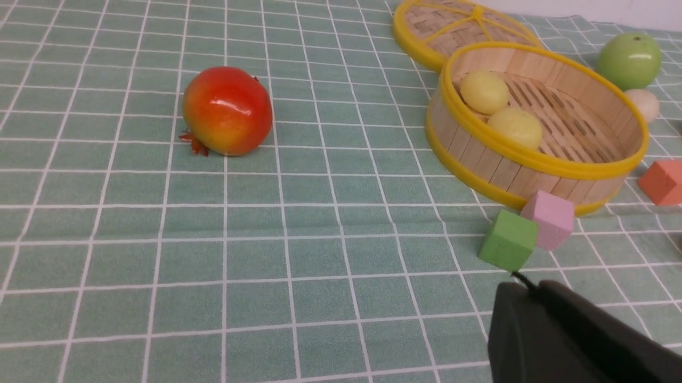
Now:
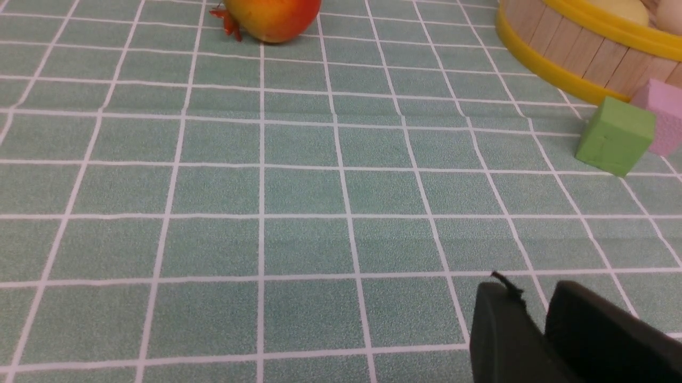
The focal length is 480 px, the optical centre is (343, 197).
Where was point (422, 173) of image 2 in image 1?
[354, 280]
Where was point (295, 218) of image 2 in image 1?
[251, 330]
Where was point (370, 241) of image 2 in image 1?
[309, 348]
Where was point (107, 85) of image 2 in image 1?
[95, 210]
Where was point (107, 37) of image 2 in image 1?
[92, 159]
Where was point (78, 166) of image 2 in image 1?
[76, 292]
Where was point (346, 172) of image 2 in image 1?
[293, 283]
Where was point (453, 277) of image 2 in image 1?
[373, 376]
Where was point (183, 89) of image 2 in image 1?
[159, 210]
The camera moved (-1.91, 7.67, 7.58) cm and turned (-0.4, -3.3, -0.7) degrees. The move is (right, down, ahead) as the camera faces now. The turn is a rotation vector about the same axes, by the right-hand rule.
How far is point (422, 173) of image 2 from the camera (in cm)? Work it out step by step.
Match in image 1: (354, 280)
Lens distortion: small
Corrected for the turn = (354, 280) rotated by (0.4, 3.3, 0.7) degrees = (381, 277)
Disparity in y = 277 - 173 = 104 px
Pixels from centre = 277 - 197 = 80 px
Depth = (focal length × move down - pixels from centre × move ahead) / disparity = (480 × 7.67 - 80 × 7.58) / 104 = (3681.6 - 606.4) / 104 = 3075.2 / 104 = 29.6 cm
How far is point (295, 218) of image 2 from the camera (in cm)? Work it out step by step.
Match in image 1: (251, 330)
Lens distortion: small
Corrected for the turn = (251, 330) rotated by (0.4, 3.3, 0.7) degrees = (278, 324)
Disparity in y = 324 - 218 = 106 px
Pixels from centre = 324 - 197 = 127 px
Depth = (focal length × move down - pixels from centre × move ahead) / disparity = (480 × 7.67 - 127 × 7.58) / 106 = (3681.6 - 962.66) / 106 = 2718.94 / 106 = 25.7 cm
